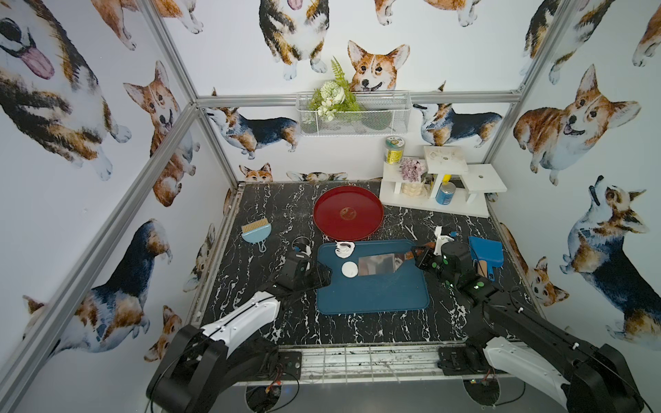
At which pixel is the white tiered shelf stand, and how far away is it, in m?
(443, 181), 1.089 m
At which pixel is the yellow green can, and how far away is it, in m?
(394, 146), 1.025 m
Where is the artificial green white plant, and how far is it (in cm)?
(332, 96), 80.7 cm
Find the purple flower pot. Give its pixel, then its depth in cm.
(413, 171), 96.7 cm
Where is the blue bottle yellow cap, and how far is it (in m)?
(445, 193), 1.080 m
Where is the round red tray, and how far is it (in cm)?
(348, 212), 111.9 cm
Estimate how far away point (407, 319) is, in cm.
83.2
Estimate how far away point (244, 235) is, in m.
1.042
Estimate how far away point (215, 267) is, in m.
0.982
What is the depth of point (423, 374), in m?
0.745
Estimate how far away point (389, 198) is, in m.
1.161
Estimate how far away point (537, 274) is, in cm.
92.0
